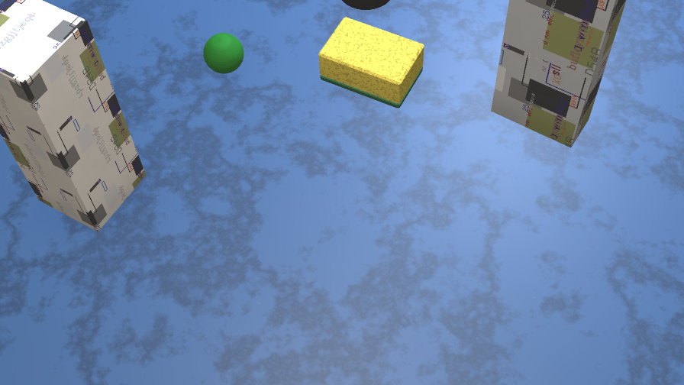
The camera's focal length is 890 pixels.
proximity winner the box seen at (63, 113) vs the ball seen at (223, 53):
the box
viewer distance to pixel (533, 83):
788 mm
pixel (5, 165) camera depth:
836 mm
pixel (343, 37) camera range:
861 mm
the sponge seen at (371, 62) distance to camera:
841 mm
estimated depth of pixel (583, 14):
697 mm
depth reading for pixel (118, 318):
743 mm
